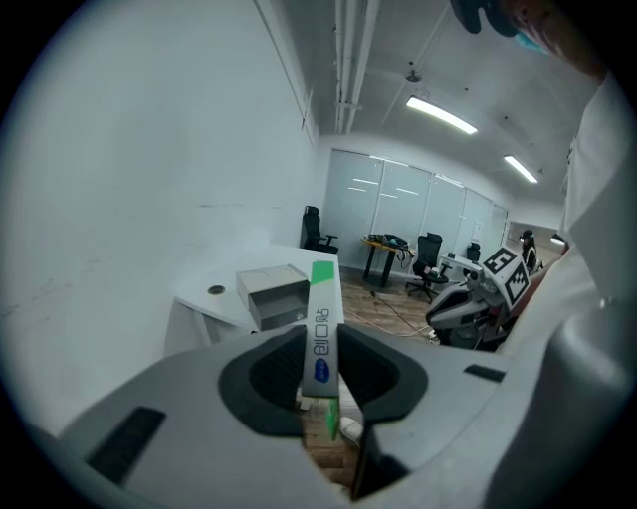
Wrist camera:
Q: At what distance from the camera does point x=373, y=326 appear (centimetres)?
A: 142.0cm.
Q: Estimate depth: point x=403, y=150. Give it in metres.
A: 2.367m.
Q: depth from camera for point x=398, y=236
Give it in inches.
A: 110.5in.
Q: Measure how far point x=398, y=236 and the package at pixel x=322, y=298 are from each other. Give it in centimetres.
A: 314.2cm.
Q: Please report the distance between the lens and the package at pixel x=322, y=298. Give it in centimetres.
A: 10.6cm.
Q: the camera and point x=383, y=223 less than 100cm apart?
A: Nope.
